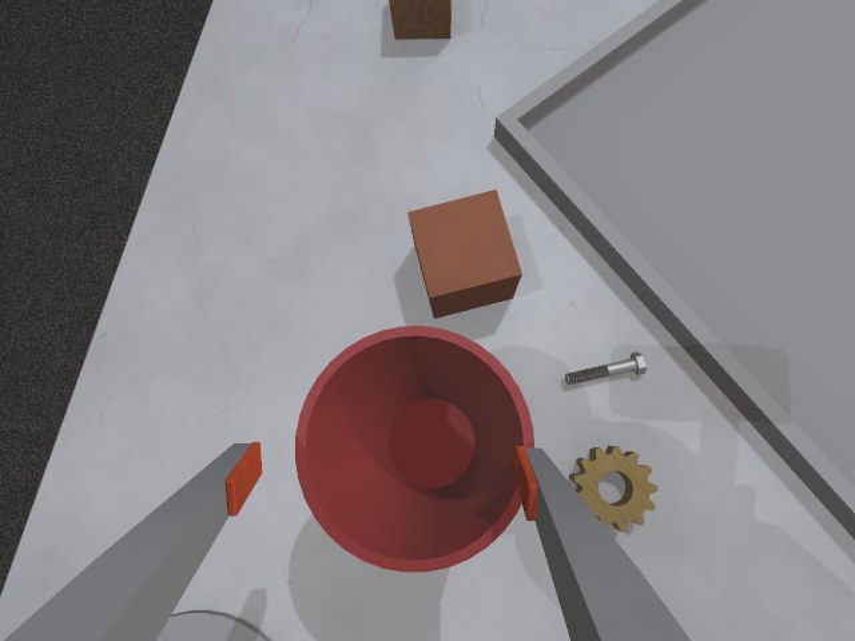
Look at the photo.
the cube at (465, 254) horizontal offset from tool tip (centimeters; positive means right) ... +2.6
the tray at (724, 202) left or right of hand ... right
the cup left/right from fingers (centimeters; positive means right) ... +0.3
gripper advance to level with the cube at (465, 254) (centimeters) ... 10.7
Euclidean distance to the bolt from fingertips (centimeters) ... 14.8
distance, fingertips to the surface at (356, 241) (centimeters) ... 16.4
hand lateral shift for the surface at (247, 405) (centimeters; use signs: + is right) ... -7.9
